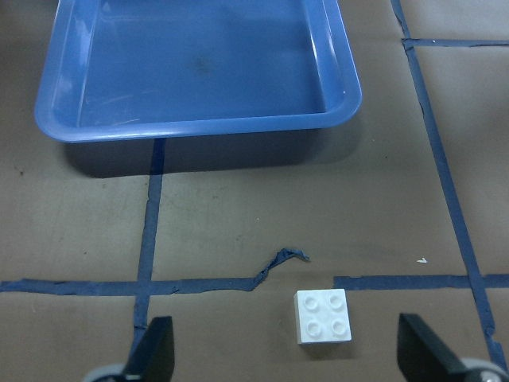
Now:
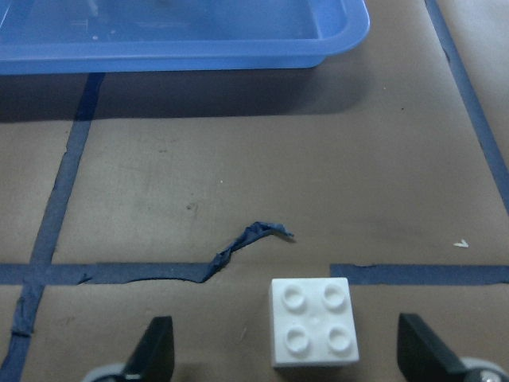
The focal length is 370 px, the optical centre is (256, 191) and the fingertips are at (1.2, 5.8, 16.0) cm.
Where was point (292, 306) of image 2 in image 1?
[310, 308]
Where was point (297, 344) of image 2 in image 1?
[313, 331]
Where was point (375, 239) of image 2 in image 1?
[364, 258]
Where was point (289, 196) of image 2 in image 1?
[304, 229]
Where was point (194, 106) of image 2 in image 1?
[234, 160]
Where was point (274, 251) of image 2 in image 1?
[296, 268]
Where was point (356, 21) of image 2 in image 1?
[351, 98]
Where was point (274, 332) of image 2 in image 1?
[300, 324]
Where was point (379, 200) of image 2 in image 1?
[367, 229]
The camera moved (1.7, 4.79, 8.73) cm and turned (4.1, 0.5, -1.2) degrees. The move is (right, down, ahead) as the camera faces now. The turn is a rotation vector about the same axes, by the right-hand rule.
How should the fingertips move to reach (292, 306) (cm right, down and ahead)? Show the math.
In image 1: (310, 308)
Lens distortion: small
Corrected for the turn = (310, 308) rotated by (-4.1, -0.5, 1.2) degrees = (305, 339)
Shift in y = 339 − 306 = 33 px
Pixels from centre = 339 − 191 = 148 px
Depth = (focal length × move down − pixels from centre × move ahead) ÷ shift = (370 × 4.79 − 148 × 8.73) ÷ 33 = (1772.3 − 1292.04) ÷ 33 = 480.26 ÷ 33 = 14.6 cm
Right of the camera = (x − centre x) × depth ÷ focal length = (292 − 256) × 14.6 ÷ 370 = 1.4 cm
Down from the camera = (y − centre y) × depth ÷ focal length = (306 − 191) × 14.6 ÷ 370 = 4.5 cm
Offset = (right, down, depth) − fingertips = (1.4, 4.5, 14.6) − (1.2, 5.8, 16.0) = (0.2, -1.3, -1.4) cm
Between the fingers? maybe
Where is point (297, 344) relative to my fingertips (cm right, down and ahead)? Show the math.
In image 1: (313, 331)
Lens distortion: small
Corrected for the turn = (313, 331) rotated by (-4.1, -0.5, 1.2) degrees = (308, 363)
Shift in y = 363 − 344 = 19 px
Pixels from centre = 363 − 191 = 172 px
Depth = (focal length × move down − pixels from centre × move ahead) ÷ shift = (370 × 4.79 − 172 × 8.73) ÷ 19 = (1772.3 − 1501.56) ÷ 19 = 270.74 ÷ 19 = 14.2 cm
Right of the camera = (x − centre x) × depth ÷ focal length = (297 − 256) × 14.2 ÷ 370 = 1.6 cm
Down from the camera = (y − centre y) × depth ÷ focal length = (344 − 191) × 14.2 ÷ 370 = 5.9 cm
Offset = (right, down, depth) − fingertips = (1.6, 5.9, 14.2) − (1.2, 5.8, 16.0) = (0.4, 0.1, -1.8) cm
Between the fingers? yes
